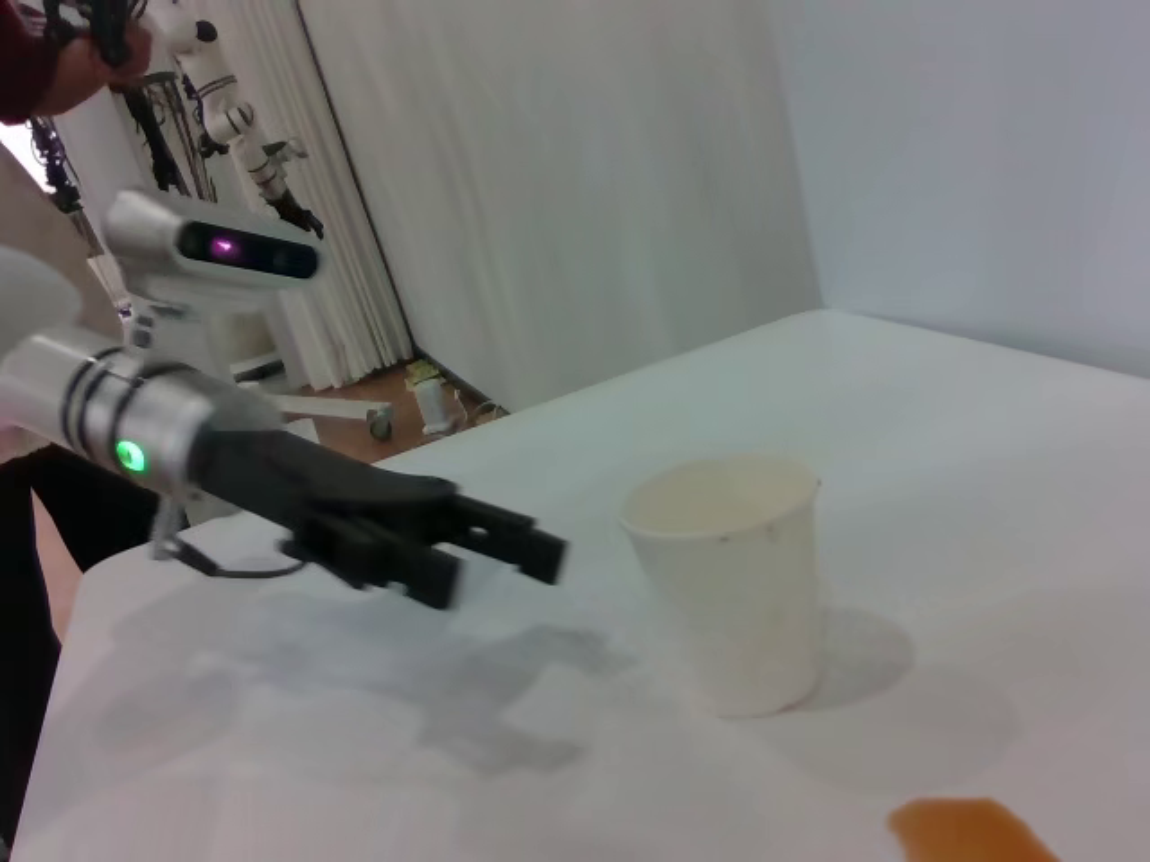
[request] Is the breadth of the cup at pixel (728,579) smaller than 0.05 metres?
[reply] nope
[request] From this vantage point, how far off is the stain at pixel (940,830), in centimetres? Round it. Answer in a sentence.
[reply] In this image, the depth of the stain at pixel (940,830) is roughly 34 centimetres.
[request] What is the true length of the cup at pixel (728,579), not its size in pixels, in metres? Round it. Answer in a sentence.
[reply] The length of the cup at pixel (728,579) is about 0.10 metres.
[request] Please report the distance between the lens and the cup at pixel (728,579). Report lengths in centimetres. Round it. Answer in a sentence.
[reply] Looking through the camera, the cup at pixel (728,579) is about 38 centimetres away.
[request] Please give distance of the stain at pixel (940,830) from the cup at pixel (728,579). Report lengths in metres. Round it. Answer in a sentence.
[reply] The straight-line distance between the stain at pixel (940,830) and the cup at pixel (728,579) is 0.10 metres.
